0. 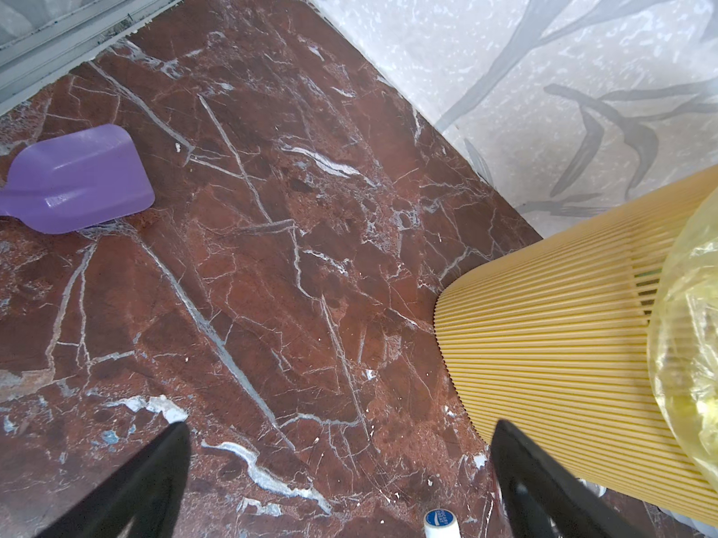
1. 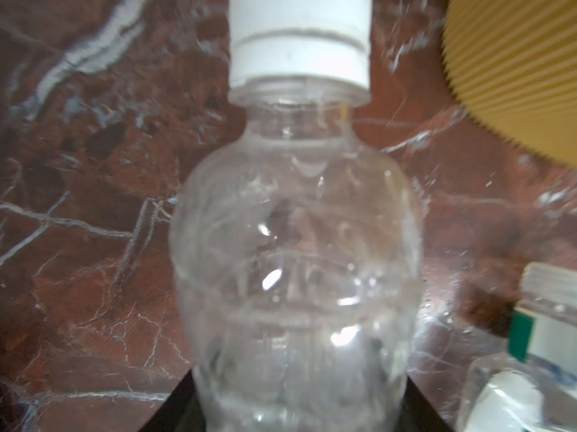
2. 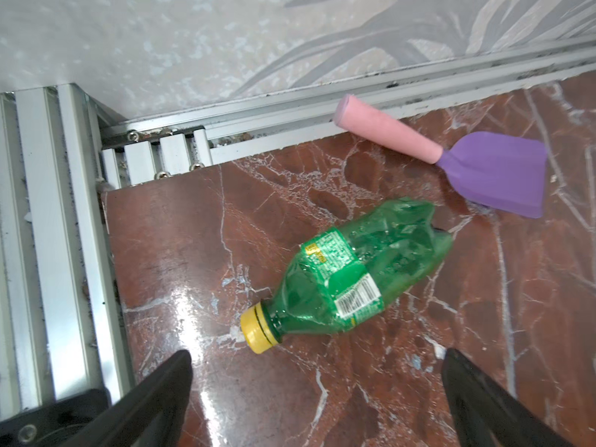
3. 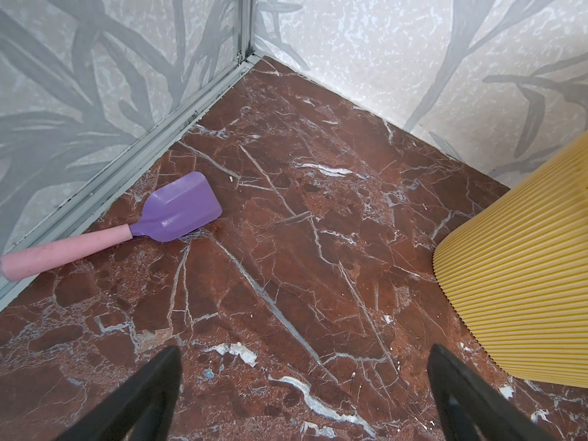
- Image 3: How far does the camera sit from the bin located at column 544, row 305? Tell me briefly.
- I'd say 23.5 cm.
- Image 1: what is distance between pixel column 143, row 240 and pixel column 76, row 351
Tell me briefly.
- It comes to 8.5 cm.
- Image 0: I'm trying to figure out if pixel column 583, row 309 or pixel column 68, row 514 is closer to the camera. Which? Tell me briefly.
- Pixel column 68, row 514, by the look of it.
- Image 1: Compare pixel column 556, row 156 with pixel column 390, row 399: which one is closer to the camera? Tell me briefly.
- Pixel column 390, row 399 is nearer the lens.
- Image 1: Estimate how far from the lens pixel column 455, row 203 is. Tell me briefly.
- I'd estimate 16.8 cm.
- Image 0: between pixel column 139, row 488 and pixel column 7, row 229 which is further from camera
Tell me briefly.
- Probably pixel column 7, row 229.
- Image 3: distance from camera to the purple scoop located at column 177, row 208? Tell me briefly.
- About 30.8 cm from the camera.
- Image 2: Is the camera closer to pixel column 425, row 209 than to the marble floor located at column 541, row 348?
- Yep.
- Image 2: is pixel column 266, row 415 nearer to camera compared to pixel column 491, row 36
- Yep.
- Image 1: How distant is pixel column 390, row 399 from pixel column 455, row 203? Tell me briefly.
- Estimated: 14.6 cm.
